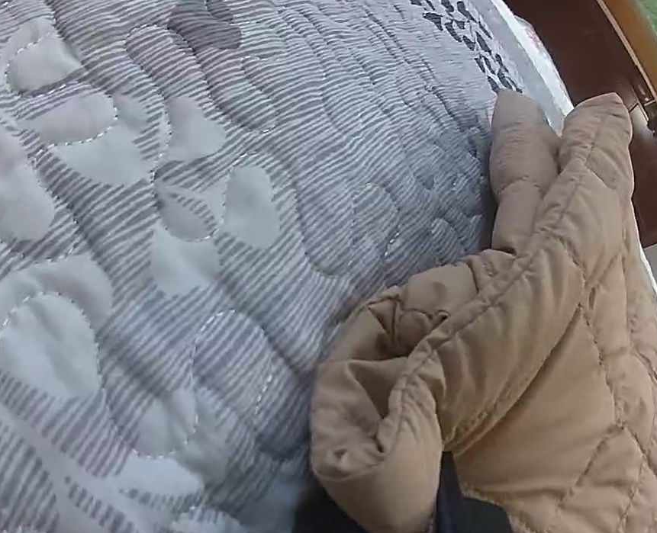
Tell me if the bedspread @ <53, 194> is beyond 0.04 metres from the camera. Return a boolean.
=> true
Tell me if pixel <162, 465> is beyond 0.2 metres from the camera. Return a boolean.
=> false
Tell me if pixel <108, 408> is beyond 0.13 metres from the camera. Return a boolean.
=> false
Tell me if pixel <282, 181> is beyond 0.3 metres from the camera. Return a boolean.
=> false
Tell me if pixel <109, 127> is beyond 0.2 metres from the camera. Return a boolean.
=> false
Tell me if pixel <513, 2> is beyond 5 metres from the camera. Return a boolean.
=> false
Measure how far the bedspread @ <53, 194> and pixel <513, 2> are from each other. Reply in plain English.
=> I get 2.838 metres.
